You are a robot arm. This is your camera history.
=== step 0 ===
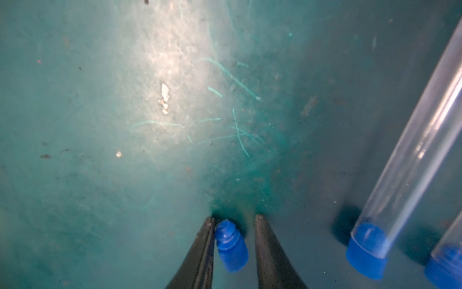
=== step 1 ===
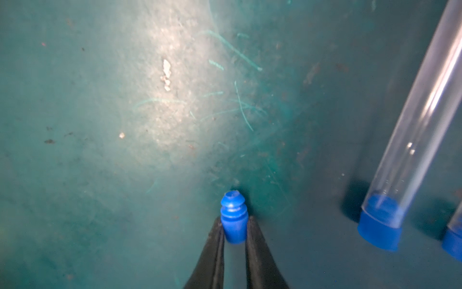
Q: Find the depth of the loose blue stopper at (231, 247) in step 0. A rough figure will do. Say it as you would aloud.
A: nine centimetres
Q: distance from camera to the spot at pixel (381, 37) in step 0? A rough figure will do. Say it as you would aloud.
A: seven centimetres
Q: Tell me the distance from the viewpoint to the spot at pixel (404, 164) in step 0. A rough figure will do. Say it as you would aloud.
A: eight centimetres
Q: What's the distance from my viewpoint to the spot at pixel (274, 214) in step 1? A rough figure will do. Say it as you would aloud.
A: nine centimetres
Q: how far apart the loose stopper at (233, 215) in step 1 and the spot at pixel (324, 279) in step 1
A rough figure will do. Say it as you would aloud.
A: seven centimetres
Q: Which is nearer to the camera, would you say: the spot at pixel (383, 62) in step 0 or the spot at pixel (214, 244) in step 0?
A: the spot at pixel (383, 62) in step 0
